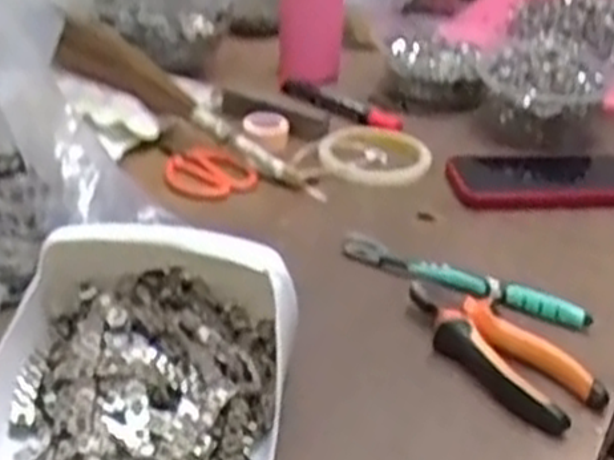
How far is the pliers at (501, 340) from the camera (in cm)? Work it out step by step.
Opposite edges: (409, 285), (600, 412)
Actual span parallel to the image plane ≈ 14.7 cm
Apparent span = sqrt((600 - 409)^2 + (412 - 285)^2) = 229 px
Focal length ≈ 1000 px
Depth = focal length * actual span / apparent span = 1000 * 14.7 / 229 = 64.2 cm
